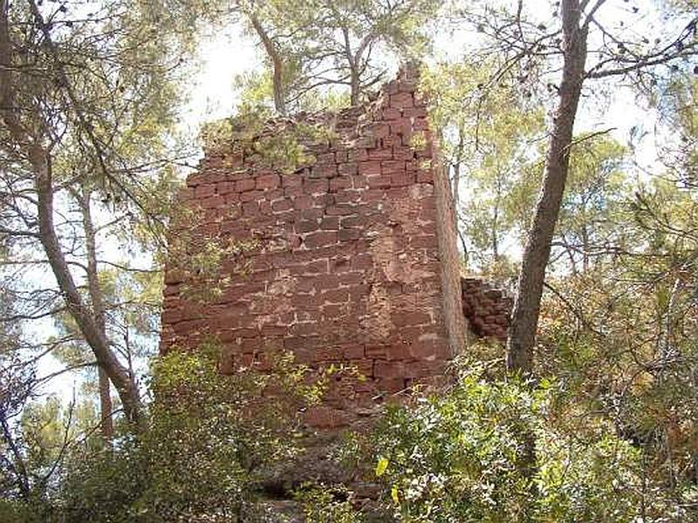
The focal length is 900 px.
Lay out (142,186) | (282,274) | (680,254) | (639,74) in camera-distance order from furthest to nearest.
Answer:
(282,274) → (142,186) → (639,74) → (680,254)

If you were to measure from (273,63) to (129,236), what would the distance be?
24.1ft

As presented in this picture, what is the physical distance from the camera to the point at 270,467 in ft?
20.2

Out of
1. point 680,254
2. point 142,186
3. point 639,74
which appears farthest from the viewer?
point 142,186

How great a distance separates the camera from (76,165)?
259 inches

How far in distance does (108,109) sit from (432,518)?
4.02 meters

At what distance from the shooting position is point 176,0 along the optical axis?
7027mm

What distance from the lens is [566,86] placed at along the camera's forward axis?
587cm

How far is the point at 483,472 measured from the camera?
4.80 metres

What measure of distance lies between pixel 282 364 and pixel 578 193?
8.38 meters

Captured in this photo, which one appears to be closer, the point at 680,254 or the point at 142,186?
the point at 680,254

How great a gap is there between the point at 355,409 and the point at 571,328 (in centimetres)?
198

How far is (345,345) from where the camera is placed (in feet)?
24.9

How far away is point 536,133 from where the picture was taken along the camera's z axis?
687 centimetres

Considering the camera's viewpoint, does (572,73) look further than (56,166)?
No

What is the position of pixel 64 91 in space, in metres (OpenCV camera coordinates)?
(-1.94, -1.16, 6.15)

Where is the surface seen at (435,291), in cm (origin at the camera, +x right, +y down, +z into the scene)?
(72, 25, 747)

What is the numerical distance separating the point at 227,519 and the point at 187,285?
2.78 m

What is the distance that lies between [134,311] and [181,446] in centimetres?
514

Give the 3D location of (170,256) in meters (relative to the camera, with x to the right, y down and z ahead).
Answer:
(-1.38, -0.04, 6.97)

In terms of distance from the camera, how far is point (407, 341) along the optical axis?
7.43 metres

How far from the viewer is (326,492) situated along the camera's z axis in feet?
18.3
